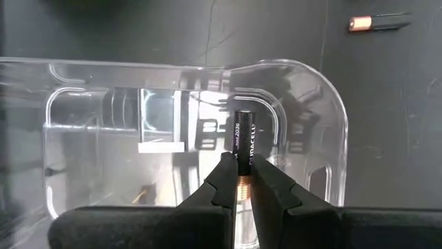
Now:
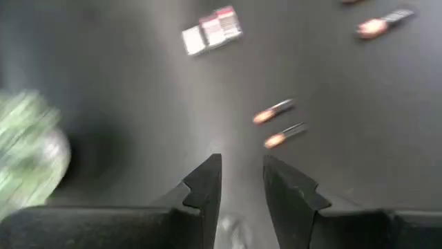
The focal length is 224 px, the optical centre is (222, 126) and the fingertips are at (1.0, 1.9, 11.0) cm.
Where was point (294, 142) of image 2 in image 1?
[384, 35]
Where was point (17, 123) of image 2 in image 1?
out of view
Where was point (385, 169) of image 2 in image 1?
out of view
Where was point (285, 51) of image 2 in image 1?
out of view
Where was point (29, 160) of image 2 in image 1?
out of view
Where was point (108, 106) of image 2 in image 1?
out of view
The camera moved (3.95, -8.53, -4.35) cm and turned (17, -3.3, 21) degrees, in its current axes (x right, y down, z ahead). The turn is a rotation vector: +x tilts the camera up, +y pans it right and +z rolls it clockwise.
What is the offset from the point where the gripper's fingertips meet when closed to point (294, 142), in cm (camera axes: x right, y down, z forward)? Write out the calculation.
Match in image 1: (384, 35)
Lens distortion: small
Without the rotation = (384, 35) rotated by (-17, 3.3, -21) degrees = (356, 53)
Parallax in y = 53 - 142 = -89 px
Pixels from centre = 53 - 126 = -73 px
Depth = (focal length * move down - pixels from centre * move ahead) / parallax = (224 * (-8.53) - (-73) * (-4.35)) / (-89) = (-1910.72 - 317.55) / (-89) = -2228.27 / (-89) = 25.0 cm
Right of the camera = (x - centre x) * depth / focal length = (294 - 222) * 25.0 / 224 = 8.0 cm
Down from the camera = (y - centre y) * depth / focal length = (142 - 126) * 25.0 / 224 = 1.8 cm
From the fingertips = (right, down, depth) - fingertips = (8.0, 1.8, 25.0) - (1.0, 1.9, 11.0) = (7.0, -0.1, 14.0) cm
Between the fingers? no
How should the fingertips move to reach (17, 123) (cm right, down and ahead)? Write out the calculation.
Match in image 1: out of view, so can't triangulate
Depth by eye ~ 19.5 cm
Right of the camera ~ -18.1 cm
Down from the camera ~ -0.3 cm
From the fingertips = (right, down, depth) - fingertips = (-18.1, -0.3, 19.5) - (1.0, 1.9, 11.0) = (-19.1, -2.2, 8.5) cm
Between the fingers? no
